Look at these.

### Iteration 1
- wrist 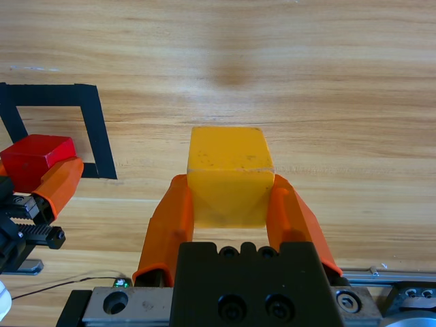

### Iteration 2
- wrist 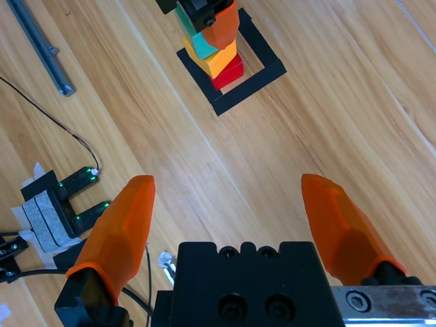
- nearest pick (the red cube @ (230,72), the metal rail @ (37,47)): the red cube
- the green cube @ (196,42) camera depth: 22.2 centimeters
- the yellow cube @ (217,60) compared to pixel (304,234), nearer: the yellow cube @ (217,60)
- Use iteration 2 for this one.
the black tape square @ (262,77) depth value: 33.5 centimeters
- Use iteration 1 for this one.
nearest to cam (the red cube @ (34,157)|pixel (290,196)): pixel (290,196)
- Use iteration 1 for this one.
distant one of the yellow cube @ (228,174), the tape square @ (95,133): the tape square
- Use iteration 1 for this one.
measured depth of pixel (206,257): 7.7 centimeters
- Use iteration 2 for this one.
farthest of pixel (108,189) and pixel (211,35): pixel (108,189)
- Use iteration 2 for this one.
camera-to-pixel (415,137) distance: 31.2 centimeters
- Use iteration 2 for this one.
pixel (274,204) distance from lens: 32.8 centimeters
